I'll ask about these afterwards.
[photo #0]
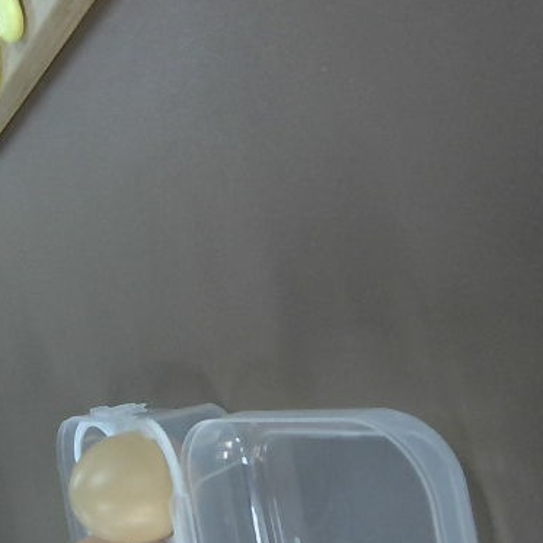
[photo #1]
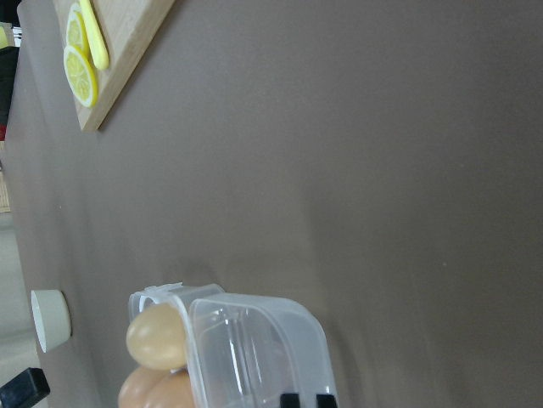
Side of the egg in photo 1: left.
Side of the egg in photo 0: left.
